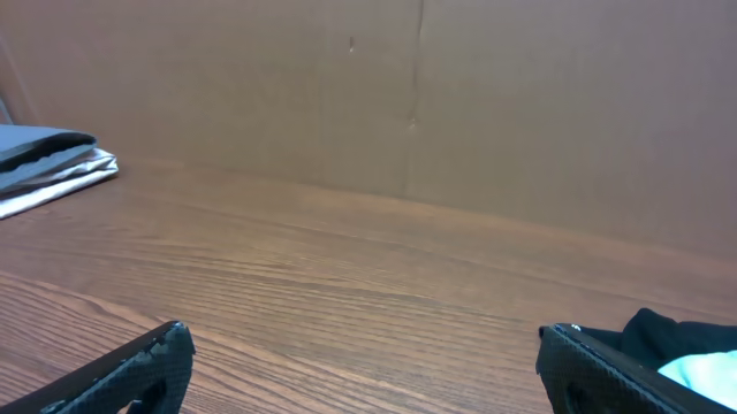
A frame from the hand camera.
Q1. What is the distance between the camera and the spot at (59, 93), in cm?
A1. 75.6 cm

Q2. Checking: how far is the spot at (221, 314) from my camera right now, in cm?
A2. 36.2 cm

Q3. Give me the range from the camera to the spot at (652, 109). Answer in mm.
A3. 482 mm

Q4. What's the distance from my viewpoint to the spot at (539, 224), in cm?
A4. 58.6 cm

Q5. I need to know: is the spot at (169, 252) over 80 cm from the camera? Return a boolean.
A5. False

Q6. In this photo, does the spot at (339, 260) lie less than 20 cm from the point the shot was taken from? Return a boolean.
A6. False

